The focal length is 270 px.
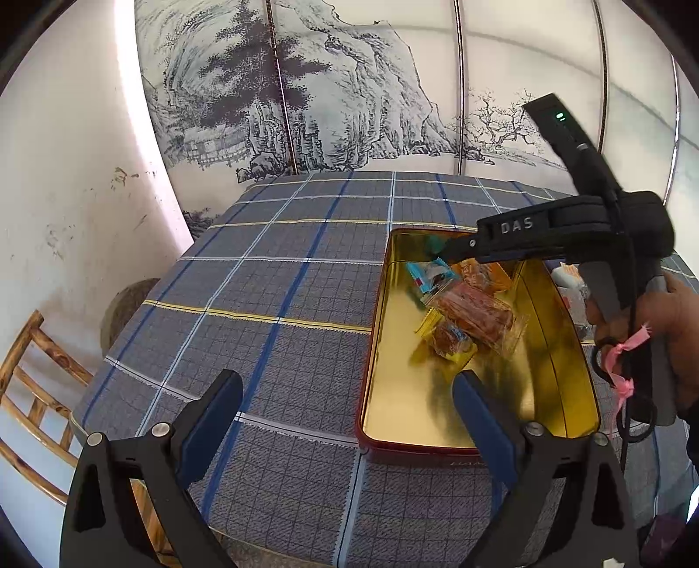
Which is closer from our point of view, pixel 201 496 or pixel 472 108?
pixel 201 496

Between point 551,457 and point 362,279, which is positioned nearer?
point 551,457

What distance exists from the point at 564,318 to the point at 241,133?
86.4cm

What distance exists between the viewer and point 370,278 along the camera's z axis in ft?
1.03

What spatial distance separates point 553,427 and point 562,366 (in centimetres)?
5.5

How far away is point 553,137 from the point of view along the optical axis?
101mm

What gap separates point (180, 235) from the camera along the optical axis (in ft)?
3.03

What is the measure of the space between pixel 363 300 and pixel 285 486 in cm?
19.8

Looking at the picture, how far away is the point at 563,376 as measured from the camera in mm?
174

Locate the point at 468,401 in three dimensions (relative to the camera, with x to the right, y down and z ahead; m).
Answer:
(0.045, 0.039, 0.089)

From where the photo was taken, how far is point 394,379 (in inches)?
8.50

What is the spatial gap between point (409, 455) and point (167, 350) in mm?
273

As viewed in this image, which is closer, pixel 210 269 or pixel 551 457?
pixel 551 457

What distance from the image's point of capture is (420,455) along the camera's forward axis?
131mm

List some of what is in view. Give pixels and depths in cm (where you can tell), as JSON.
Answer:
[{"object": "wooden chair", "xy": [31, 385]}, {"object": "orange packet", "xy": [481, 271], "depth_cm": 25.5}, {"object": "clear-wrapped reddish snack", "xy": [476, 313]}, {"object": "blue-wrapped candy", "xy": [430, 273], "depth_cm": 27.4}, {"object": "small yellow-edged snack", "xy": [450, 343], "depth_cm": 21.3}]

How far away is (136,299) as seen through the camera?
2.441ft

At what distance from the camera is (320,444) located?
18.1cm

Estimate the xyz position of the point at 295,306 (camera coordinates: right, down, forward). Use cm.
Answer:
(-5.8, 1.0, 29.1)
